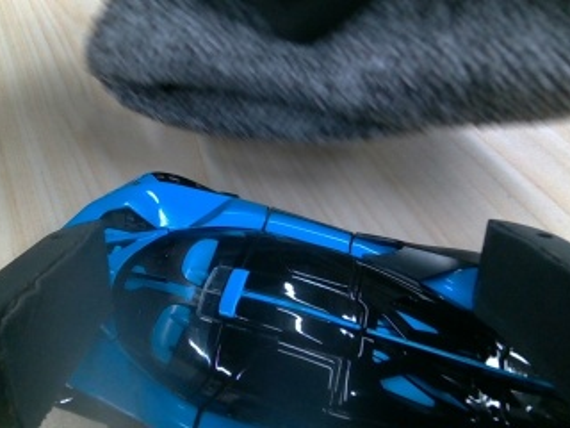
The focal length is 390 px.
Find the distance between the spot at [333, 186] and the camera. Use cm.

Its depth is about 15 cm.

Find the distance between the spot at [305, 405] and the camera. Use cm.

Its depth is about 8 cm.

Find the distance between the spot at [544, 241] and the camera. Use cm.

Its depth is about 8 cm.

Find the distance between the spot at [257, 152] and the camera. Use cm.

Its depth is about 15 cm.

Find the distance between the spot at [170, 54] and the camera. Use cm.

Its depth is about 10 cm.

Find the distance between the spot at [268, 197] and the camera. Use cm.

Its depth is about 14 cm.

